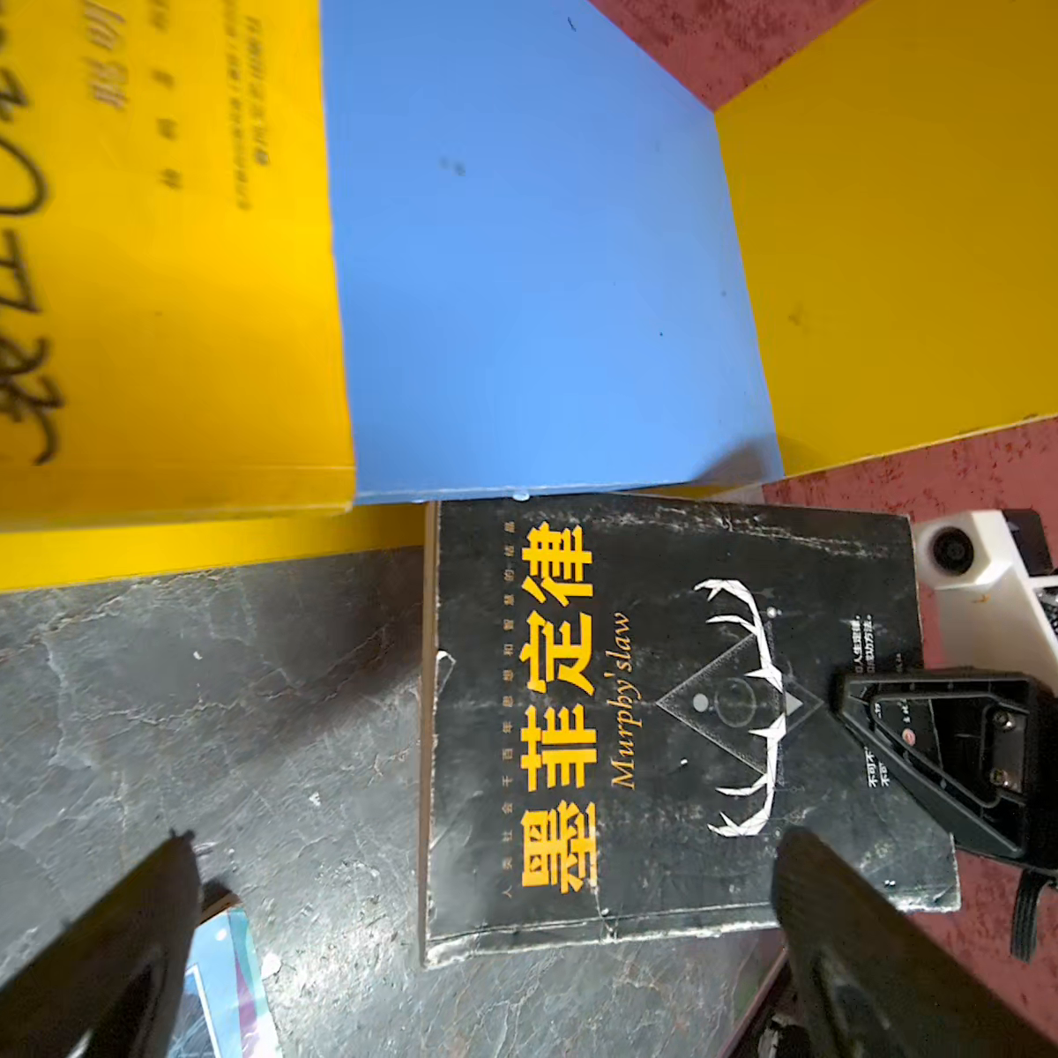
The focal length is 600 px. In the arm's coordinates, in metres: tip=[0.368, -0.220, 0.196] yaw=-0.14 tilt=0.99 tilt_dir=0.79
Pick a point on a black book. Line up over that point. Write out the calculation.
Black book: at (644, 633)
Where the gripper would land: (151, 774)
Gap right in the picture: about 0.118 m
Gap up in the picture: about 0.045 m
Picture right, in the arm's axes = (cos(yaw), sin(yaw)) = (cos(-0.14), sin(-0.14)) = (0.990, -0.140)
Picture up, in the arm's axes = (-sin(yaw), cos(yaw)) = (0.140, 0.990)
Move = gap right * picture right + gap up * picture up = 0.118 * (0.990, -0.140) + 0.045 * (0.140, 0.990) = (0.123, 0.028) m
New position = tip + move = (0.368, -0.220) + (0.123, 0.028) = (0.491, -0.192) m
Length of the move = sqrt(0.123^2 + 0.028^2) = 0.126 m
Already lined up (within 0.02 m)? 0.126 >= 0.02, so no
